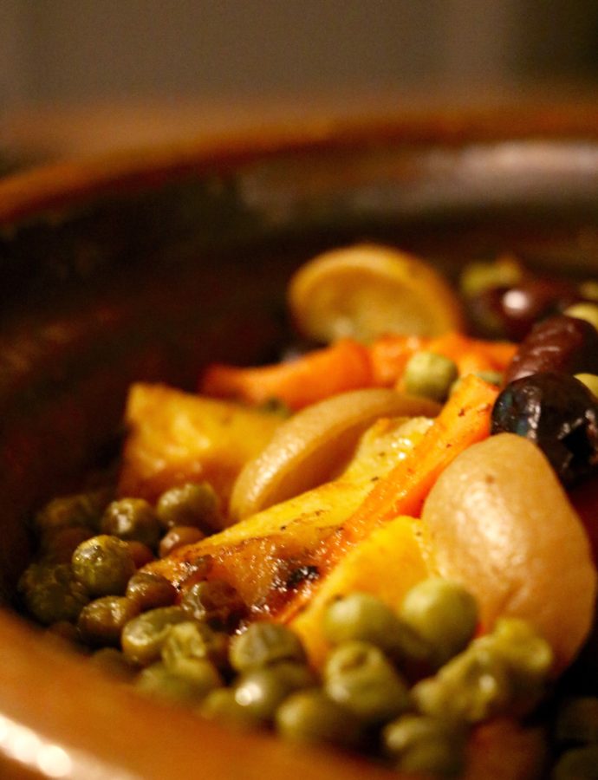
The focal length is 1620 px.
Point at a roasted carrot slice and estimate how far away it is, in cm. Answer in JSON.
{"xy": [295, 377], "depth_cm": 29.8}
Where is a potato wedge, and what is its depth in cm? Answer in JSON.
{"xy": [292, 527], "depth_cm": 22.8}
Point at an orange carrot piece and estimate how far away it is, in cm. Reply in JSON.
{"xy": [408, 477], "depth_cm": 22.5}
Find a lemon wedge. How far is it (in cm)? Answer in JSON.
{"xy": [371, 295], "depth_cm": 32.6}
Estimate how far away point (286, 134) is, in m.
0.366
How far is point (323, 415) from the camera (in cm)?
25.0
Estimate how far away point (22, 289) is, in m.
0.301
